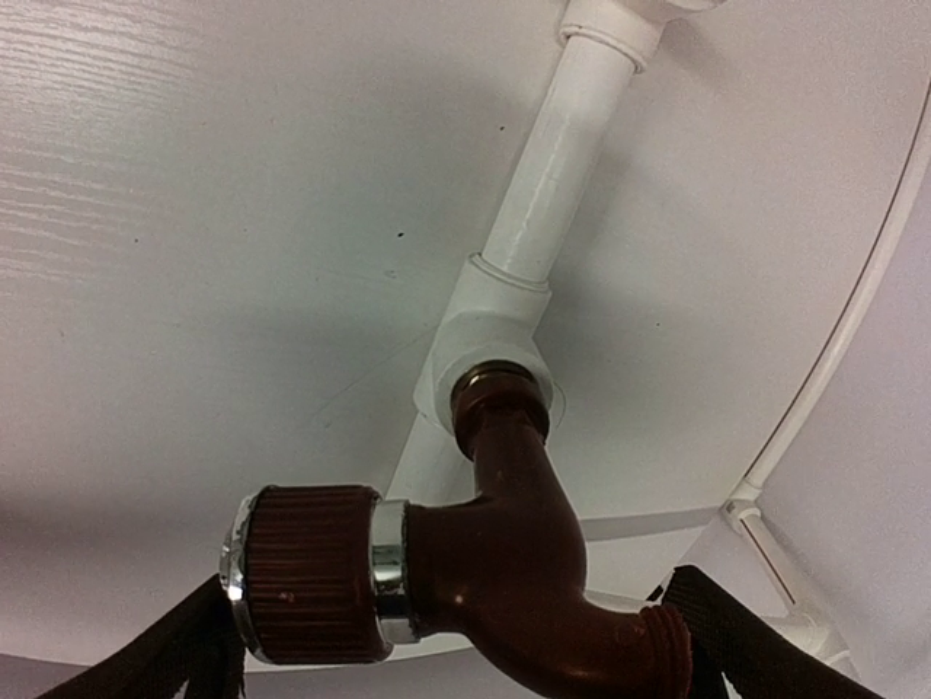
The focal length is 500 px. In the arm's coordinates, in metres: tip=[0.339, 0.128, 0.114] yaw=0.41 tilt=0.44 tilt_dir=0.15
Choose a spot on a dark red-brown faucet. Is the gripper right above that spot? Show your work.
Dark red-brown faucet: at (338, 574)
Where the gripper would land: (330, 333)
Gap right in the picture ≈ -0.022 m
Gap up in the picture ≈ 0.018 m, ignoring height (the point only appears below the landing spot because of the viewpoint)
Picture right, in the arm's axes = (cos(yaw), sin(yaw)) = (cos(0.41), sin(0.41)) = (0.917, 0.399)
Picture up, in the arm's axes = (-sin(yaw), cos(yaw)) = (-0.399, 0.917)
Move = gap right × picture right + gap up × picture up = -0.022 × (0.917, 0.399) + 0.018 × (-0.399, 0.917) = (-0.027, 0.008) m
Target = tip + move = (0.339, 0.128) + (-0.027, 0.008) = (0.312, 0.136) m
Distance to move = √((-0.027)² + 0.008²) = 0.028 m
Lined up (within 0.02 m)? 0.028 ≥ 0.02, so no
